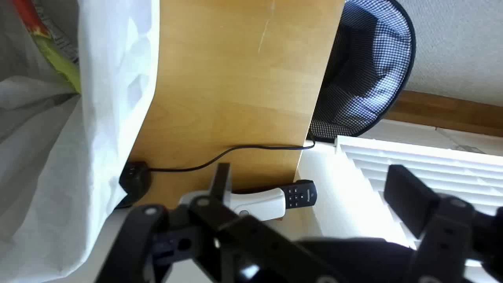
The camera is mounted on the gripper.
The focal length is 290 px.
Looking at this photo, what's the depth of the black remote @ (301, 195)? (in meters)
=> 0.499 m
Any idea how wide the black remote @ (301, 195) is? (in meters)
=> 0.058 m
